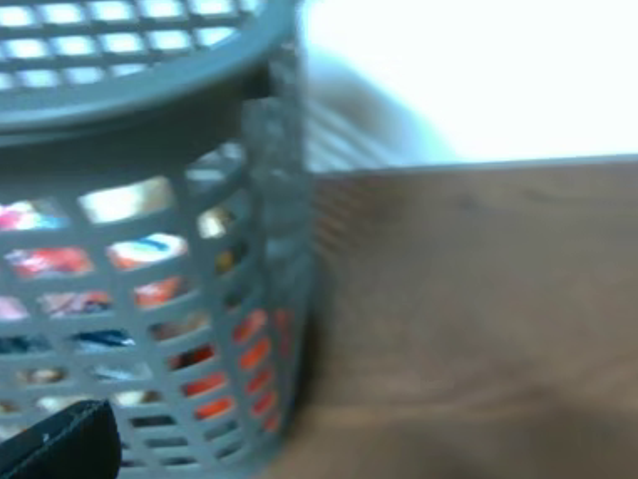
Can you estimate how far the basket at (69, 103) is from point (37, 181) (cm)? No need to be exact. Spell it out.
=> four centimetres
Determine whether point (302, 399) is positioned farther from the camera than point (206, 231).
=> yes
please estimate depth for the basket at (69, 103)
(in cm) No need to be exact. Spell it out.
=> fifteen centimetres
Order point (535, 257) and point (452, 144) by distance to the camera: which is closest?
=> point (535, 257)
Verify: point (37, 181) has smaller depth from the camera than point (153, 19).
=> yes
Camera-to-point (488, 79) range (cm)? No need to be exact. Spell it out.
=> fifty-seven centimetres
